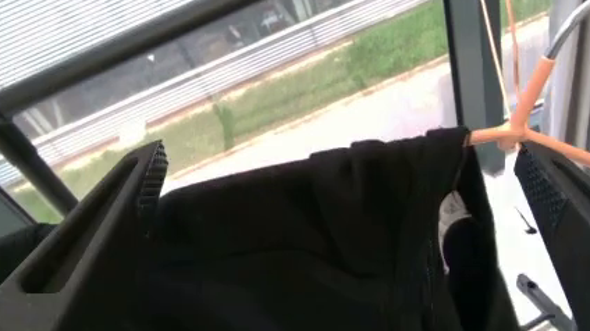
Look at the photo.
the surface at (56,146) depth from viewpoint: 1.27 metres
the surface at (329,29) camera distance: 1.30 metres
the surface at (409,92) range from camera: 1.51 metres
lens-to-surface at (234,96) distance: 1.33 metres
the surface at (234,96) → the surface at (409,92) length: 0.59 metres
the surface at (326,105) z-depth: 1.44 metres
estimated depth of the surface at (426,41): 1.42 metres
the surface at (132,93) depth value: 1.25 metres
